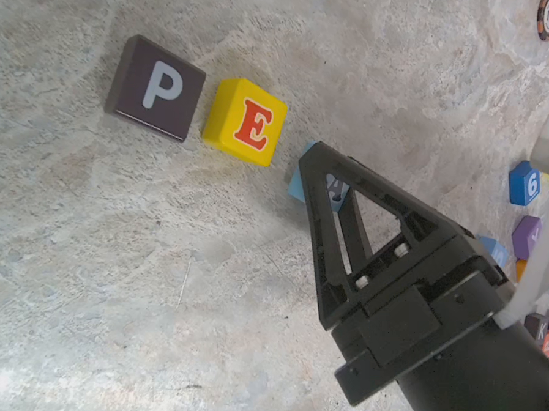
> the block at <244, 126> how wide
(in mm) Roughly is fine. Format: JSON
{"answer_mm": 32}
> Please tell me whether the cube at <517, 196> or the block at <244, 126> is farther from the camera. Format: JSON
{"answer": "cube"}
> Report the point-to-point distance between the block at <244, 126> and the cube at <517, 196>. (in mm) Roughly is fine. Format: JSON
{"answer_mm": 307}
